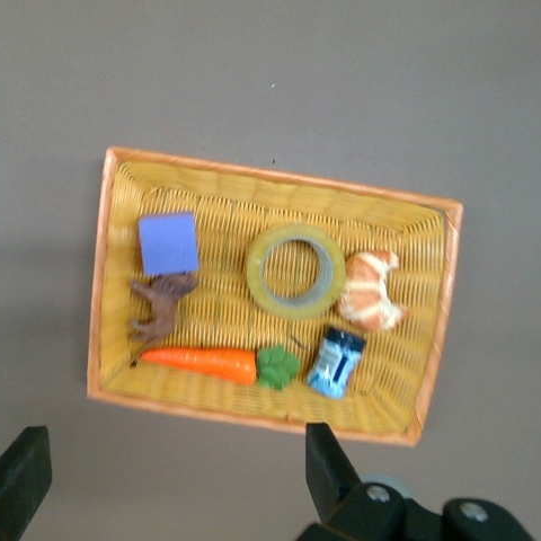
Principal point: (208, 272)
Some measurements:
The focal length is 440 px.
hey, could you tell me where the tape is compared to the gripper's fingertips? i'd like x, y, z in inches, with the camera's axes being x forward, y left, z up.
(13.1, -5.6, 1.5)
